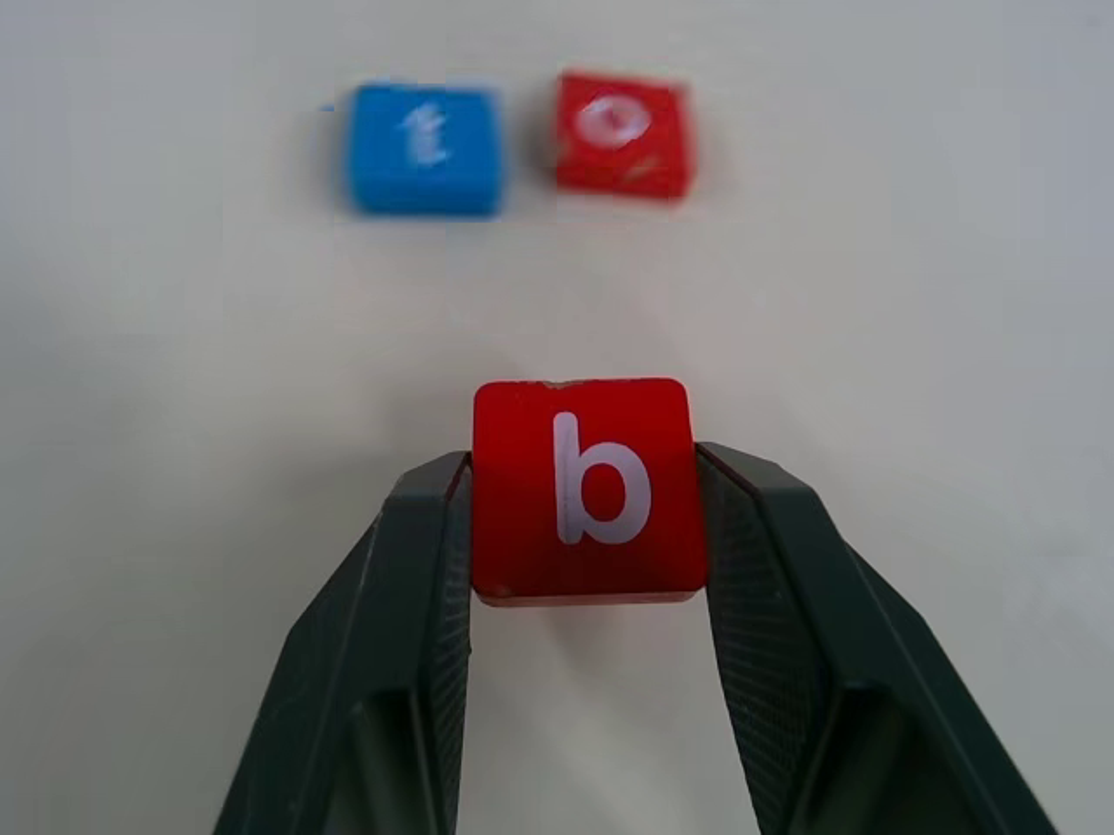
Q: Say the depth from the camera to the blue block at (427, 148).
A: 15.2cm, roughly.
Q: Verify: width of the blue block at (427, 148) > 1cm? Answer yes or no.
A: Yes.
